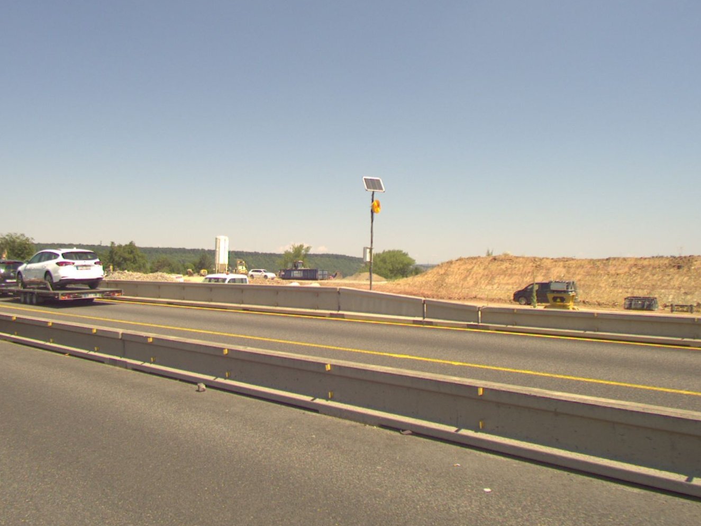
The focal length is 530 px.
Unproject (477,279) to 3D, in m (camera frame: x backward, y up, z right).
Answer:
(-58.37, -1.67, 13.46)

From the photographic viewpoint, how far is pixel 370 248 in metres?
14.2

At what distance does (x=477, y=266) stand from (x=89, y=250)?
159 ft

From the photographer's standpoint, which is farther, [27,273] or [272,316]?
[27,273]

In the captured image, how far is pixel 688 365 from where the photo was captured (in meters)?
7.79

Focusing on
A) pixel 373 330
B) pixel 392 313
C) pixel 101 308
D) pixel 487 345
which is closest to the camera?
pixel 487 345

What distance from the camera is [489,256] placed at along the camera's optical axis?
2423 inches

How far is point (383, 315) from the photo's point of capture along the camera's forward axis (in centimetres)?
1295

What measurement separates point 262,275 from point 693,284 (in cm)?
5129

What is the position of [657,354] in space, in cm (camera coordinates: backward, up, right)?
(-853, -135, 460)

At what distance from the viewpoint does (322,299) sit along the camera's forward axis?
46.4 feet

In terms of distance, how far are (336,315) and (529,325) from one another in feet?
15.6

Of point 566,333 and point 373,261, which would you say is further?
point 373,261

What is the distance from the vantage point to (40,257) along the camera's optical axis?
18385mm

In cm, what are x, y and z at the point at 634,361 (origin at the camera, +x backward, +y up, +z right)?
(-815, -138, 408)

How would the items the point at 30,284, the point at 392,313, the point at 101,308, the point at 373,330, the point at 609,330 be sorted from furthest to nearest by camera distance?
the point at 30,284, the point at 101,308, the point at 392,313, the point at 373,330, the point at 609,330

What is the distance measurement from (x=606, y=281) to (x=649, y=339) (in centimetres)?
4476

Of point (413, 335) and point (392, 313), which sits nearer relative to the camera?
point (413, 335)

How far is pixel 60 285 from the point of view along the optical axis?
16.9 m

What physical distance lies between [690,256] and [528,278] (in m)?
13.3

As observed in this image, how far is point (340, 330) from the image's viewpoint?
445 inches

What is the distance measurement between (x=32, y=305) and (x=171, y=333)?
10.6 m

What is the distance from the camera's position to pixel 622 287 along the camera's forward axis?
162 feet
